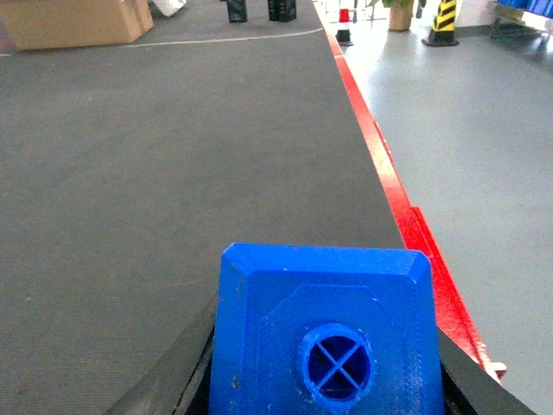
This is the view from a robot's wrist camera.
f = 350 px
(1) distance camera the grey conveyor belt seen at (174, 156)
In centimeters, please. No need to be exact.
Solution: 64 centimeters
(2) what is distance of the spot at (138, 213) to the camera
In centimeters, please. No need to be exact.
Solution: 51 centimeters
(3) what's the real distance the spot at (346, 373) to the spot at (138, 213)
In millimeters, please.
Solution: 498 millimeters
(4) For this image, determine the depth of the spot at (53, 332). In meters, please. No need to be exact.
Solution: 0.36 meters
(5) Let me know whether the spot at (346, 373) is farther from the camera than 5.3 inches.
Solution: No
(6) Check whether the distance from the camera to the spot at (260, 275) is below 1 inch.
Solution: No
